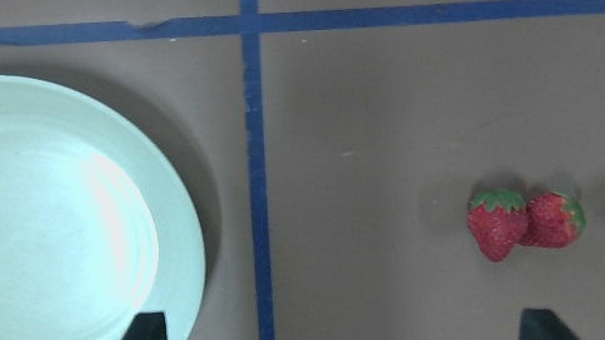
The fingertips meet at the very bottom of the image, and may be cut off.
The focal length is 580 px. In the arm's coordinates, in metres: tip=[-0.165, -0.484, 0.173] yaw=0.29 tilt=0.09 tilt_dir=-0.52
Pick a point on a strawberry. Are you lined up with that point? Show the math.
Strawberry: at (496, 210)
Going straight down, the gripper lands at: (307, 167)
Gap right in the image ≈ 0.101 m
Gap up in the image ≈ -0.022 m
Image right, in the arm's axes = (cos(yaw), sin(yaw)) = (cos(0.29), sin(0.29)) = (0.958, 0.286)
Image up, in the arm's axes = (-sin(yaw), cos(yaw)) = (-0.286, 0.958)
Move = gap right × image right + gap up × image up = 0.101 × (0.958, 0.286) + (-0.022) × (-0.286, 0.958) = (0.103, 0.008) m
Goal = tip + move = (-0.165, -0.484) + (0.103, 0.008) = (-0.062, -0.476) m
Length of the move = √(0.103² + 0.008²) = 0.103 m
Lined up (within 0.02 m)? 0.103 ≥ 0.02, so no
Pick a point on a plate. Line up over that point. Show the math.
Plate: at (44, 223)
Going straight down, the gripper lands at: (307, 167)
Gap right in the image ≈ -0.146 m
Gap up in the image ≈ -0.025 m
Image right, in the arm's axes = (cos(yaw), sin(yaw)) = (cos(0.29), sin(0.29)) = (0.958, 0.286)
Image up, in the arm's axes = (-sin(yaw), cos(yaw)) = (-0.286, 0.958)
Move = gap right × image right + gap up × image up = -0.146 × (0.958, 0.286) + (-0.025) × (-0.286, 0.958) = (-0.133, -0.066) m
Goal = tip + move = (-0.165, -0.484) + (-0.133, -0.066) = (-0.298, -0.550) m
Length of the move = √((-0.133)² + (-0.066)²) = 0.148 m
Lined up to begin with (within 0.02 m)? 0.148 ≥ 0.02, so no
